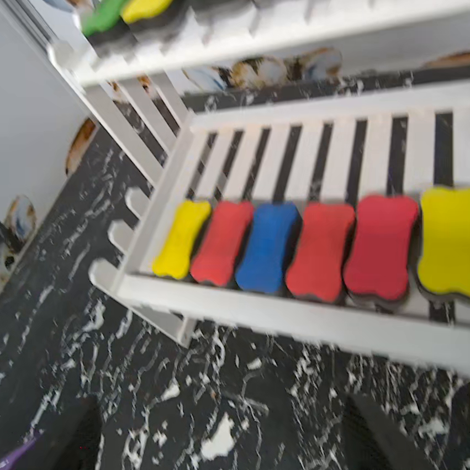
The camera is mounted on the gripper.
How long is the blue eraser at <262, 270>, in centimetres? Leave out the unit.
6.6
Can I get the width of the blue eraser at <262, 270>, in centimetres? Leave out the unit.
3.2
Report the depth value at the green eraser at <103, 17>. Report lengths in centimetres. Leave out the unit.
25.2
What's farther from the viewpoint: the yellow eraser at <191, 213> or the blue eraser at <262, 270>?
yellow eraser
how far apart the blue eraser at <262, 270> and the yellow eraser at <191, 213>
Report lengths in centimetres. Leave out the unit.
8.9
